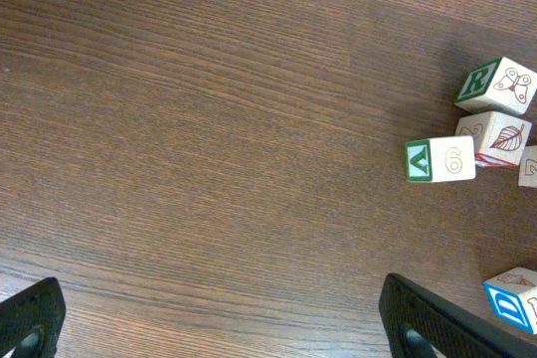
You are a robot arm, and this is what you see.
Does the straight-line distance between the gripper's fingertips and the bee block located at 514,288 exceed 0.6 m? Return a boolean. -> False
Would translating the gripper in the image's +x direction increase its horizontal distance from the cube located at 500,85? Return a boolean. -> False
Toward the bee block located at 514,288, does the cube located at 500,85 need to move up or down in the image? -> Down.
